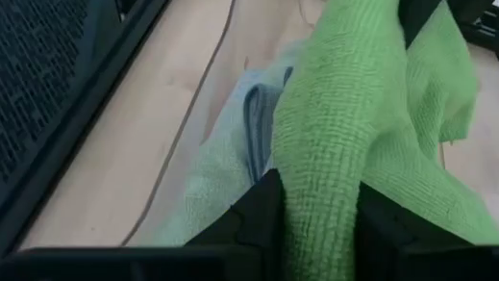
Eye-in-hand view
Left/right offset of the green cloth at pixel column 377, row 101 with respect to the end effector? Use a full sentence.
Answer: The lateral move that lines the hand up with the green cloth at pixel column 377, row 101 is 2.0 cm right.
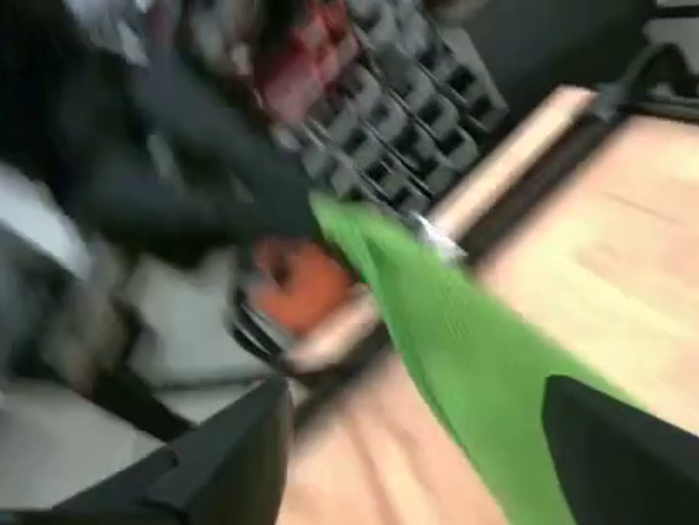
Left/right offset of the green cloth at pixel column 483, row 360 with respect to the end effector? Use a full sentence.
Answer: The lateral move that lines the hand up with the green cloth at pixel column 483, row 360 is 2.1 cm right.
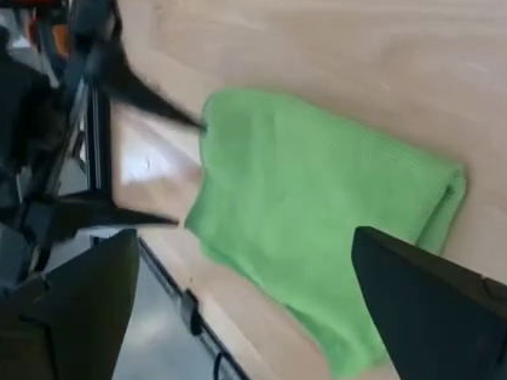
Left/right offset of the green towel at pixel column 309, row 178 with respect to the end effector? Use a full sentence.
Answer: The lateral move that lines the hand up with the green towel at pixel column 309, row 178 is 6.1 cm right.
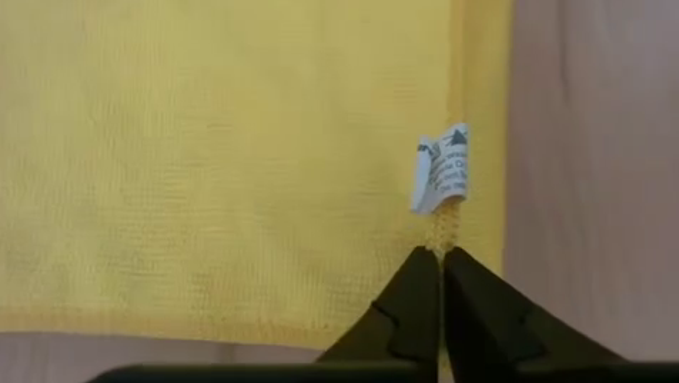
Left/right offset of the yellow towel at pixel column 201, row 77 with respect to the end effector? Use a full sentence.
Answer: The lateral move that lines the hand up with the yellow towel at pixel column 201, row 77 is 6.8 cm left.
